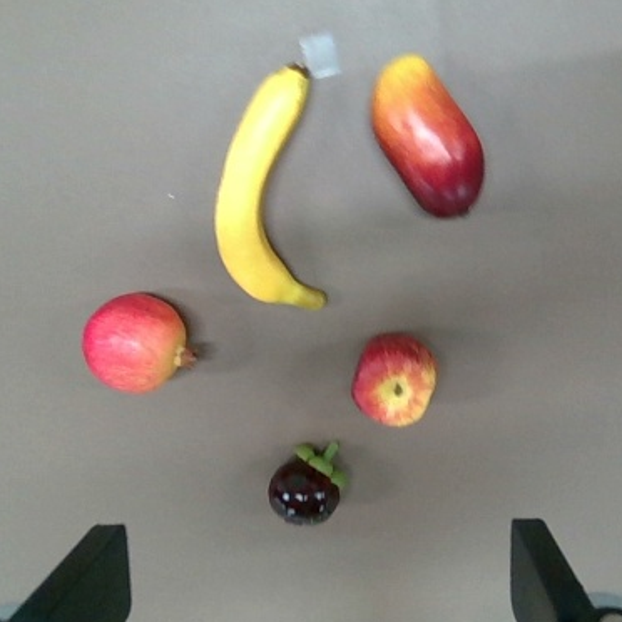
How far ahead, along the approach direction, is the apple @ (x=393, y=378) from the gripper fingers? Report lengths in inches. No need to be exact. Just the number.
13

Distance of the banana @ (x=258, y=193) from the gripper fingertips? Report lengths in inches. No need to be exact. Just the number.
14

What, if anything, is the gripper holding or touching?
The gripper is not holding or touching anything.

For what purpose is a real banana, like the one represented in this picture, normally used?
A banana is normally peeled and eaten as food.

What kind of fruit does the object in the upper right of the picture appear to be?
A red and yellow mango

